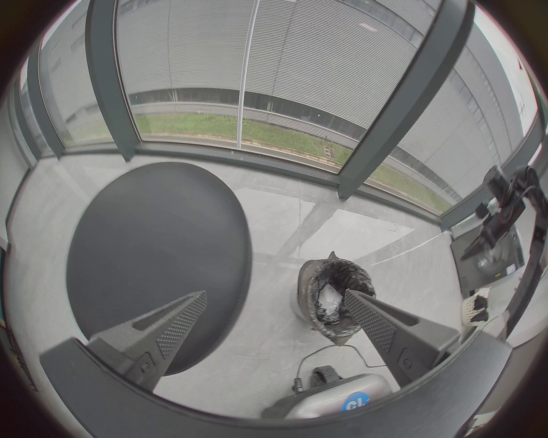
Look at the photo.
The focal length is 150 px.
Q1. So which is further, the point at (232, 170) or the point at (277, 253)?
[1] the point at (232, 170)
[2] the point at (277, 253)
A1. 1

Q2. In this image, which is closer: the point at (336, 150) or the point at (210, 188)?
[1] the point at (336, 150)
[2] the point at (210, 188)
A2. 2

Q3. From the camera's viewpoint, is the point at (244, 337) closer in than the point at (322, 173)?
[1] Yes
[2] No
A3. 1

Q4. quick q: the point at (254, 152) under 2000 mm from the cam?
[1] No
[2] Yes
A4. 2

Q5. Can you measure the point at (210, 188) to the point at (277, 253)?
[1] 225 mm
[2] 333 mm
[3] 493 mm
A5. 3

